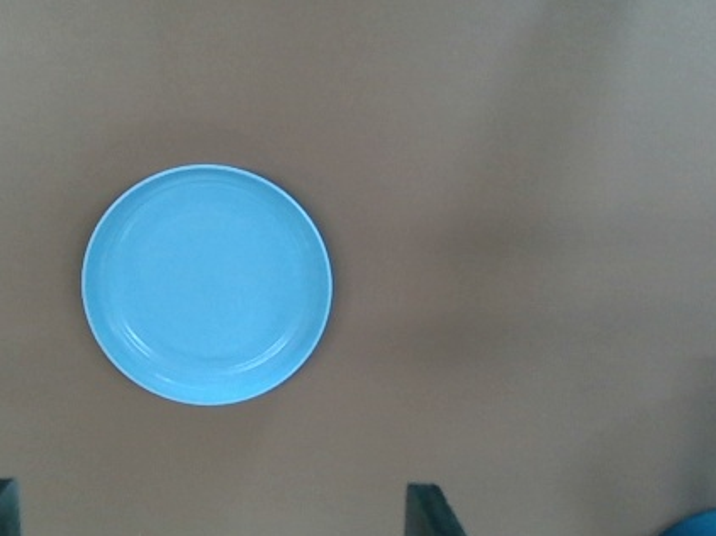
The approach-axis offset between the TCP and the blue plate at (207, 282) is 0.379 m.
With the gripper as reference, the blue plate at (207, 282) sits to the left.
